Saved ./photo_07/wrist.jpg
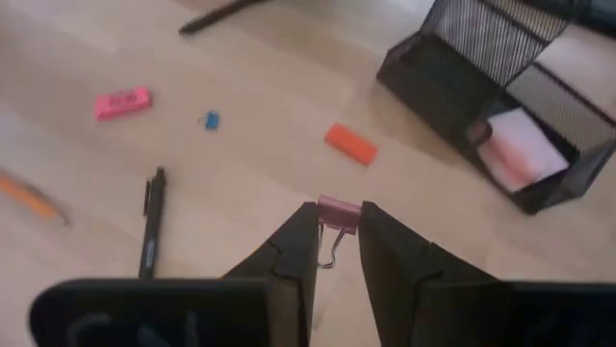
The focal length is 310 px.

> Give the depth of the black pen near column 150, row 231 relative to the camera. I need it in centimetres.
24.7 cm
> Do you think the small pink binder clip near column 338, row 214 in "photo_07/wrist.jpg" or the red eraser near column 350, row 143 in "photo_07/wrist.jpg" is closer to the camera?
the small pink binder clip
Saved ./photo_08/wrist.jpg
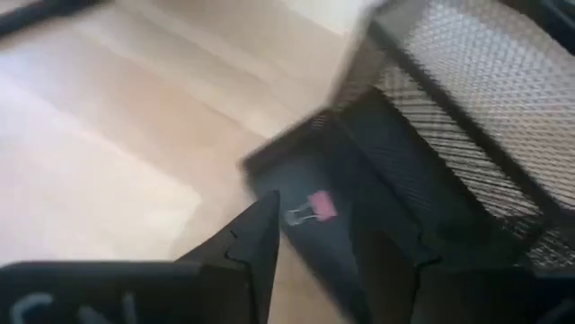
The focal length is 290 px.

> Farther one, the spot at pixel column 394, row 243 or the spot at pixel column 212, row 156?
the spot at pixel column 212, row 156
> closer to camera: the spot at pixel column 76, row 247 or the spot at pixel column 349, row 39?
the spot at pixel column 76, row 247
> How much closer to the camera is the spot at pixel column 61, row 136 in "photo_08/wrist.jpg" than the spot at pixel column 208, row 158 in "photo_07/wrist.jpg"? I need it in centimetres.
11.5 cm
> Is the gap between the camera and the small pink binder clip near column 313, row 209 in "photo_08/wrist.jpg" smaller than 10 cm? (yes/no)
no
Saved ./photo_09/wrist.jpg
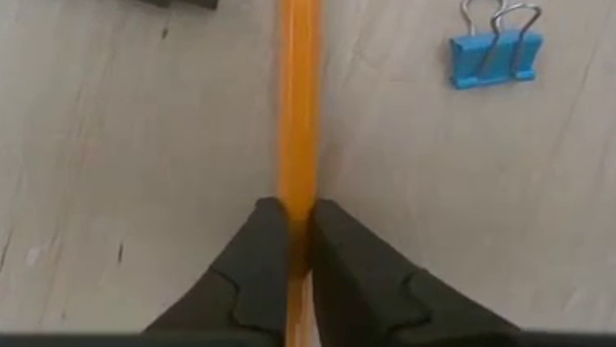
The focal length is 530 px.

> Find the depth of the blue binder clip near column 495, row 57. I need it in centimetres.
8.9 cm
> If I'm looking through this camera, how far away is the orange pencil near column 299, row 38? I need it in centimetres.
8.2 cm
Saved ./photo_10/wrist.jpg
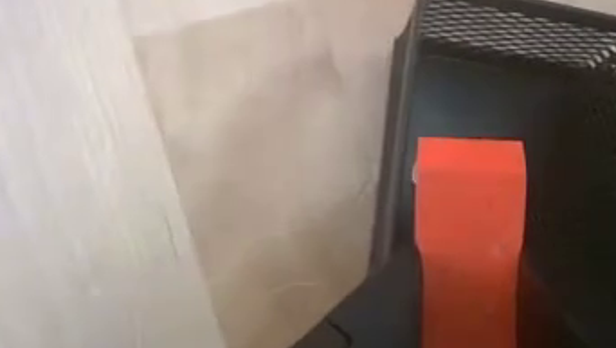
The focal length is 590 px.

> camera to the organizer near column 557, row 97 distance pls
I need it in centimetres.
14.6 cm
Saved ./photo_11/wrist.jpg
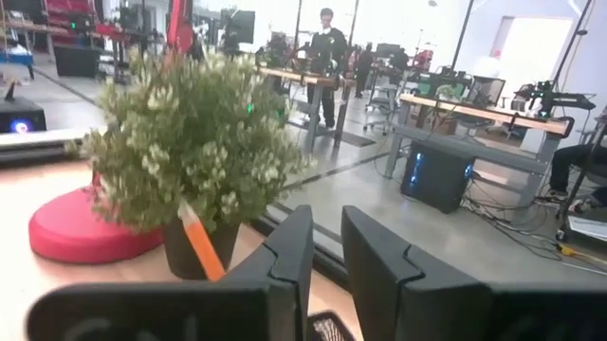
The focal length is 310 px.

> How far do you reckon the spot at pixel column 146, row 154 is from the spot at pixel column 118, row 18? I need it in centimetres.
496.8 cm
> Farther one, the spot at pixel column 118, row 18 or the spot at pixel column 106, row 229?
the spot at pixel column 118, row 18
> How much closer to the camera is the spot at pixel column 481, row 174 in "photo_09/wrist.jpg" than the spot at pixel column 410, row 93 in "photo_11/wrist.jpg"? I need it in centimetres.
257.6 cm
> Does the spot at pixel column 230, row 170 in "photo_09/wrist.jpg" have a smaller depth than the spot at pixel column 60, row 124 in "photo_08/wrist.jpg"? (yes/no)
yes
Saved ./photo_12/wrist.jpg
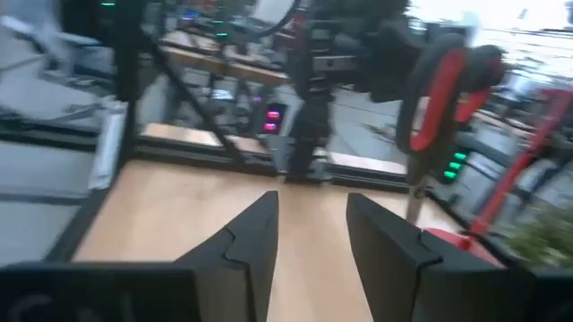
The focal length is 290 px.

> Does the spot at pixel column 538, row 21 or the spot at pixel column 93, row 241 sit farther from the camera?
the spot at pixel column 538, row 21
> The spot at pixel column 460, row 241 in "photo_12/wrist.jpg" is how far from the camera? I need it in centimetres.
49.8 cm
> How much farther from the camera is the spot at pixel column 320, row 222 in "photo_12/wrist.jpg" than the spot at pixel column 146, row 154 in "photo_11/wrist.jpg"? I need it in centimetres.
31.4 cm
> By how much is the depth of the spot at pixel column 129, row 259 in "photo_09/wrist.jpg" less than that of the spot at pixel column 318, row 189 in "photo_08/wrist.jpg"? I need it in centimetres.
7.8 cm
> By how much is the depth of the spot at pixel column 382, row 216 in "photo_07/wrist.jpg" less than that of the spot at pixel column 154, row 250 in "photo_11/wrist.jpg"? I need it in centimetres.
24.1 cm
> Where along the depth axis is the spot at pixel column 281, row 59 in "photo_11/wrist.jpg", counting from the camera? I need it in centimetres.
359.2 cm
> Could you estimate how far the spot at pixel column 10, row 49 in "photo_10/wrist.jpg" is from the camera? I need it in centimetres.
15.5 cm
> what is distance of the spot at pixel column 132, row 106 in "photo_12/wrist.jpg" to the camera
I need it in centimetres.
49.3 cm
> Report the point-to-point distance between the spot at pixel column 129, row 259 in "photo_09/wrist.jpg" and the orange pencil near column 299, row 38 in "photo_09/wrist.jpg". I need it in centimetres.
4.8 cm
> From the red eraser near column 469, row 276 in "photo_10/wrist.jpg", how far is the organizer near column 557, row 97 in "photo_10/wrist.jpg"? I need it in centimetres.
7.6 cm
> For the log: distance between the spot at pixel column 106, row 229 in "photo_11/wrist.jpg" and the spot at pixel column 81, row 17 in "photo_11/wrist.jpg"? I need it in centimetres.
500.6 cm
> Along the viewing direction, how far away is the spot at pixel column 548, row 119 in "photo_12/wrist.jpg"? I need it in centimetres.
51.4 cm
